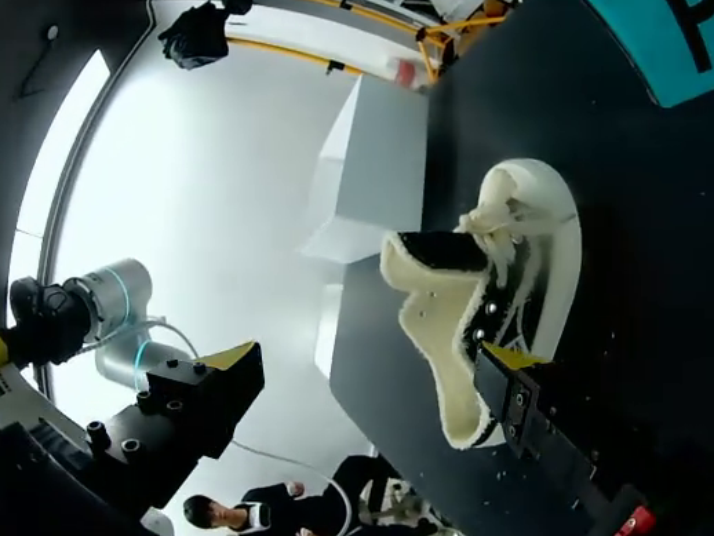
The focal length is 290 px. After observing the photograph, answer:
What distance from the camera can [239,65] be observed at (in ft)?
4.96

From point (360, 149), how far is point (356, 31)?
1887mm

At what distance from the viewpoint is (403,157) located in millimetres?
453

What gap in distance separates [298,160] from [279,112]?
36.3 centimetres

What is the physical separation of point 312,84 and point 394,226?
1.73 meters

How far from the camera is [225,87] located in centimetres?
149.5

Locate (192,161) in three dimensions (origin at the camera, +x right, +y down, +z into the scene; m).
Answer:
(-0.991, -0.609, 1.451)

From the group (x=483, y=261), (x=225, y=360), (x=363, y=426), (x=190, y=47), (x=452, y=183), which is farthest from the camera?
(x=190, y=47)

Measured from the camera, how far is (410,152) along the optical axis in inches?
18.07

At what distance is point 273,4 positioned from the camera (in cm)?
140.3

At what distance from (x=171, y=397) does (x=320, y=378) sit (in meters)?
1.73

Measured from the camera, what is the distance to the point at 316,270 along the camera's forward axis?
1666 millimetres

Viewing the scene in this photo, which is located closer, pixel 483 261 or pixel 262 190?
pixel 483 261

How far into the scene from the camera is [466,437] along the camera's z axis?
205 millimetres

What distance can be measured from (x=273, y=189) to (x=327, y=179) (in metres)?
0.92

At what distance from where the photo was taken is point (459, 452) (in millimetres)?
260

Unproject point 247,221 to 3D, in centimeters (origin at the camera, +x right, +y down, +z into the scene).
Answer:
(-62.3, -25.7, 155.6)

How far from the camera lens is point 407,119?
1.531ft

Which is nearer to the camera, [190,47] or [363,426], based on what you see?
[363,426]

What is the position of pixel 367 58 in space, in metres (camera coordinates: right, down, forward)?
(0.060, -1.595, 1.809)

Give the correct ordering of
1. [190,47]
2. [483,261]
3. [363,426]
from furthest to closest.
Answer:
[190,47] → [363,426] → [483,261]

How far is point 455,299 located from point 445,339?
0.04 meters

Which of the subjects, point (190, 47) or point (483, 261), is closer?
point (483, 261)
